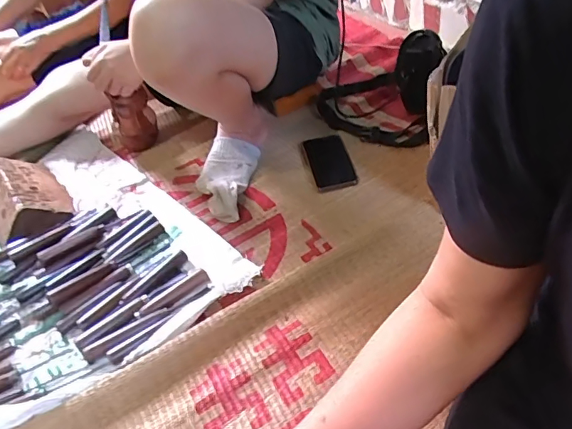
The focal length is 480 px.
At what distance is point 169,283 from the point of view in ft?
2.389

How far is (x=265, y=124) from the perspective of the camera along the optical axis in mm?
975

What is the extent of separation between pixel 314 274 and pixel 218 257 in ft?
0.514

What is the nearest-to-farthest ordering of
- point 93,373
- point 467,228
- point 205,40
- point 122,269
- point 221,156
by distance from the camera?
point 467,228 → point 205,40 → point 93,373 → point 122,269 → point 221,156

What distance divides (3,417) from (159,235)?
32.7cm

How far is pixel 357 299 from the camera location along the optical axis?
657 millimetres

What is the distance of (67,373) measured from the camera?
2.123ft

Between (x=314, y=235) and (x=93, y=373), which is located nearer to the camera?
(x=93, y=373)

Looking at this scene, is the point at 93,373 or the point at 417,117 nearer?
the point at 93,373

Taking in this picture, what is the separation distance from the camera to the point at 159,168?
94.6 cm

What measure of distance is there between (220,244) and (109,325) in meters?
0.200

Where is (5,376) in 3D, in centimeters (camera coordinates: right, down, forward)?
(-36.7, 21.2, 65.3)

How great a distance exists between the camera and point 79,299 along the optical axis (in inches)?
28.33

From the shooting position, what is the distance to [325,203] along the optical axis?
81.2 centimetres

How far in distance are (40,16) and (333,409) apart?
1.520 m

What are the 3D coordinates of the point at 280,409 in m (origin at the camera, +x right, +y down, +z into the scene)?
(-0.006, 0.229, 0.572)

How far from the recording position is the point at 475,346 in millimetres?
359

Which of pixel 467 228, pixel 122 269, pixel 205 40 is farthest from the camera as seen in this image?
pixel 122 269

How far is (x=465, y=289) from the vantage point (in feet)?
1.071

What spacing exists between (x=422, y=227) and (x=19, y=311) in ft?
2.010

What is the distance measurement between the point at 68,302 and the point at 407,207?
21.03 inches

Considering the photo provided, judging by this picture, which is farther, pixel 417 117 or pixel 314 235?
pixel 417 117

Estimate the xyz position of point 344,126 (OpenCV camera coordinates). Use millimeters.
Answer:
(117, -175, 935)
